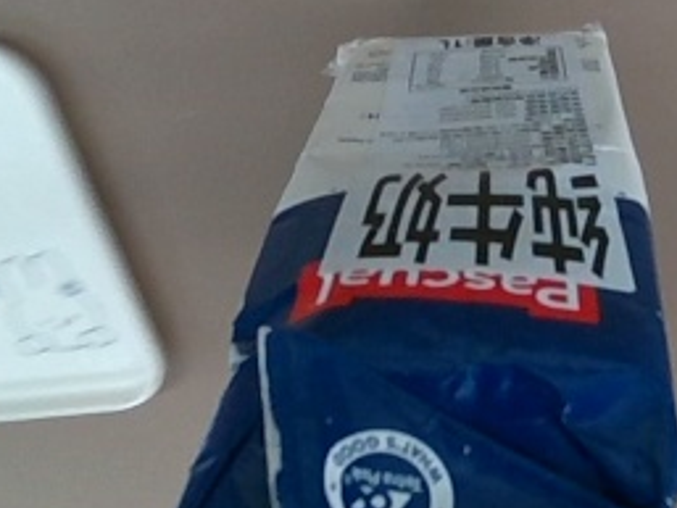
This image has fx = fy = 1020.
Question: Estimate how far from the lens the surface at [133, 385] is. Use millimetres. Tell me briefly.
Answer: From the lens, the surface at [133, 385] is about 602 mm away.

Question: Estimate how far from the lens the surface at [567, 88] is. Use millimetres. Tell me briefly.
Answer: From the lens, the surface at [567, 88] is about 246 mm away.

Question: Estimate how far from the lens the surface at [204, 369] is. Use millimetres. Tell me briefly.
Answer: From the lens, the surface at [204, 369] is about 591 mm away.

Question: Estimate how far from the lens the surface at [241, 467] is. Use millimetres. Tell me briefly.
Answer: From the lens, the surface at [241, 467] is about 138 mm away.

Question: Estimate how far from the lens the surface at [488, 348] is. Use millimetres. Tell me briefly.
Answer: From the lens, the surface at [488, 348] is about 138 mm away.

